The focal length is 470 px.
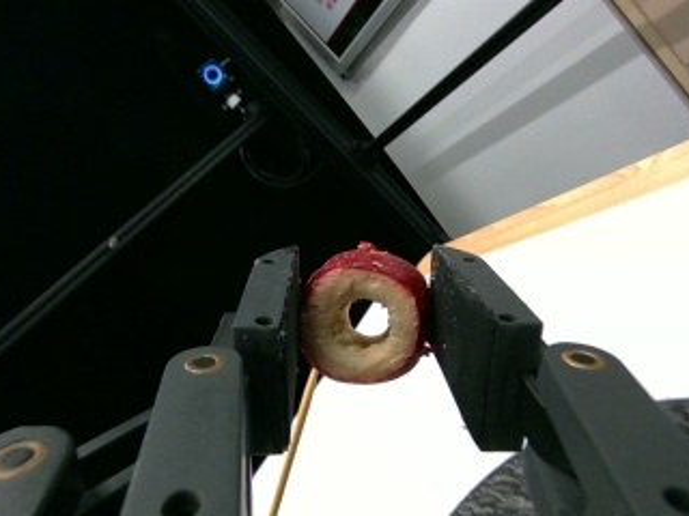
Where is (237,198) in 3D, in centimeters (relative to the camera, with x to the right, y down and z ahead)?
(-32.9, -18.3, 143.4)

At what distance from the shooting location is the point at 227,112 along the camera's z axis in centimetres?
147.5

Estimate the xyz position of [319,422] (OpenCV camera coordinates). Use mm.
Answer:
(-25, 165, 467)

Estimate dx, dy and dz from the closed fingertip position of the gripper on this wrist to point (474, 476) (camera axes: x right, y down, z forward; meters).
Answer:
(0.067, 0.114, 0.147)

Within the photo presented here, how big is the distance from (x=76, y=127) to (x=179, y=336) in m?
0.627

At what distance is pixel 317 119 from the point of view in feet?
4.673

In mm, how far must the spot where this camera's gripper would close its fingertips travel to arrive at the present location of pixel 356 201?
1474

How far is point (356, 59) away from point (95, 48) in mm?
828

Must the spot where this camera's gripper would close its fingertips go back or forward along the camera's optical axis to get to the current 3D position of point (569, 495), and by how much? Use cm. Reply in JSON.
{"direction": "back", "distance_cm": 5.1}

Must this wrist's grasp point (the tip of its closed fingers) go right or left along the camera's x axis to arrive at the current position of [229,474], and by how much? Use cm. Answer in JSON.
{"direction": "left", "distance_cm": 1.6}

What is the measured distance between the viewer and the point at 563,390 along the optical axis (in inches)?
2.41

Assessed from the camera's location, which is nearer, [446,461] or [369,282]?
[369,282]

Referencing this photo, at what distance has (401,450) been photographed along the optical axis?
0.328 m

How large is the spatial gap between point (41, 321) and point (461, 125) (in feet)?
4.410

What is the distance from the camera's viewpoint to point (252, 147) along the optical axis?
149.4 cm

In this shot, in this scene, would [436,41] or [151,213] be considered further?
[436,41]

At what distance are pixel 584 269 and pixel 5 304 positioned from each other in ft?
4.005

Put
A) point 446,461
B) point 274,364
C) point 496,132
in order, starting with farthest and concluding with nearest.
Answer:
point 496,132 → point 446,461 → point 274,364

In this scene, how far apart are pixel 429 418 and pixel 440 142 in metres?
1.434

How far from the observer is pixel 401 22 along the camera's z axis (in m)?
1.478

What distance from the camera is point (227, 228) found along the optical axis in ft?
4.579

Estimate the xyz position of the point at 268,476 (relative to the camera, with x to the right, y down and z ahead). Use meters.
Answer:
(-0.075, 0.214, 0.453)

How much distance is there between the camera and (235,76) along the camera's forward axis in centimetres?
148.0

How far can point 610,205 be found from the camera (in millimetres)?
383

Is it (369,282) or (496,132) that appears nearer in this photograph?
(369,282)

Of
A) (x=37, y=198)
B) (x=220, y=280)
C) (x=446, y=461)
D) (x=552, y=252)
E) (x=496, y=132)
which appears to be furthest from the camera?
(x=496, y=132)

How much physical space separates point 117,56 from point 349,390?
1.288 metres
